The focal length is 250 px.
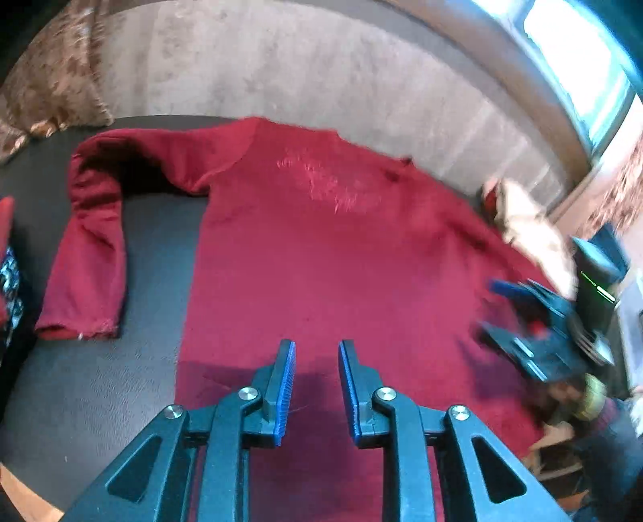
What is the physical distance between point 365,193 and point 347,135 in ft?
0.729

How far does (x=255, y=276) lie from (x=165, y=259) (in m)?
0.083

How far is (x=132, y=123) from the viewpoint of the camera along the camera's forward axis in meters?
0.303

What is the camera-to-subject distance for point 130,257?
0.172 m

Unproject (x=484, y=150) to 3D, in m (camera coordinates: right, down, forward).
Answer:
(0.392, -0.303, 0.423)

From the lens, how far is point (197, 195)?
0.231 m

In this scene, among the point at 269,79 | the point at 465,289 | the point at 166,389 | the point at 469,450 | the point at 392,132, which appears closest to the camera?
the point at 469,450

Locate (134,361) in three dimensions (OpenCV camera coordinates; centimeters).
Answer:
(-12.9, 5.8, 13.3)

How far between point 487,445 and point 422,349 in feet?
0.512

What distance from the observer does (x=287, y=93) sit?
1.147 feet

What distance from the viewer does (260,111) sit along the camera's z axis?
1.239ft

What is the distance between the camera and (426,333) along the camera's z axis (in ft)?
0.683

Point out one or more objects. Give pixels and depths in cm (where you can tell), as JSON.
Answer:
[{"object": "dark grey table", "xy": [101, 382]}, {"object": "patterned curtain", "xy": [52, 80]}, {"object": "dark red long-sleeved sweater", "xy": [322, 249], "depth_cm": 22.3}, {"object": "bright window", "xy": [583, 72]}, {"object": "cream cloth", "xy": [531, 233]}, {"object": "grey wall", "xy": [281, 72], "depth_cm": 31.4}]

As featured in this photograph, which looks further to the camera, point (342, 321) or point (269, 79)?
point (269, 79)

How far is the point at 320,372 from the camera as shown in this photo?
0.164 meters

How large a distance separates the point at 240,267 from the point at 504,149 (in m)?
0.641

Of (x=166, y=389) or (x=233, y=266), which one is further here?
(x=233, y=266)

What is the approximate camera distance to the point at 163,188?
224 mm
